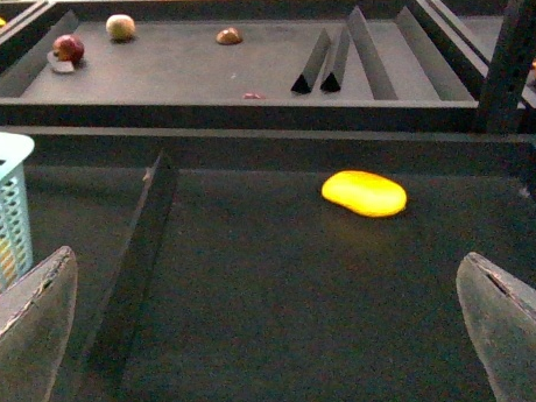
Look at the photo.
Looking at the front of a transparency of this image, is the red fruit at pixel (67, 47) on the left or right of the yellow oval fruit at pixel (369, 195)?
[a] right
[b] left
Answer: b
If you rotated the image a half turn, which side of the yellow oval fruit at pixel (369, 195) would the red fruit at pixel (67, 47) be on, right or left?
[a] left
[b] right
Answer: b
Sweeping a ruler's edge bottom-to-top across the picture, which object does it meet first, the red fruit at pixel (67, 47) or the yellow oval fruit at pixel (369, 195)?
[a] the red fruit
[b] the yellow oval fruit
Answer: b
